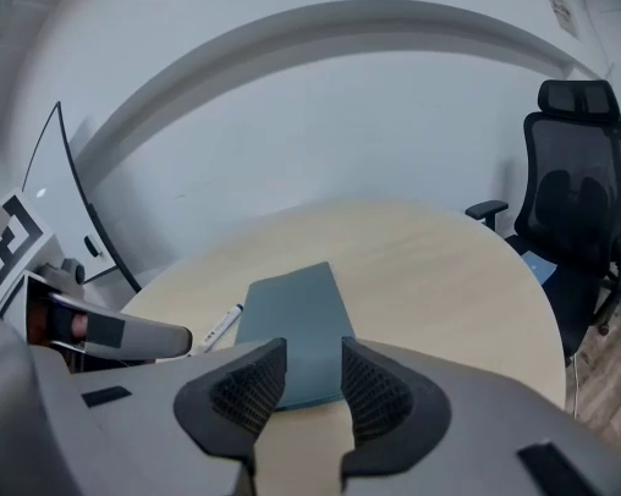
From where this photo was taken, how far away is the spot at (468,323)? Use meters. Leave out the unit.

0.175

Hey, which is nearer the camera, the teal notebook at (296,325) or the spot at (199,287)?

teal notebook at (296,325)

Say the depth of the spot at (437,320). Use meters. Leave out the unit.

0.196

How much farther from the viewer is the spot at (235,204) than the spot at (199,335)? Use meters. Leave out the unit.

0.692

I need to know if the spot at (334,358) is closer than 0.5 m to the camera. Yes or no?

Yes

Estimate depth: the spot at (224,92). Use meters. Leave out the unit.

0.698

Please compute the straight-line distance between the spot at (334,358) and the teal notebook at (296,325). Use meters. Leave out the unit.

0.076

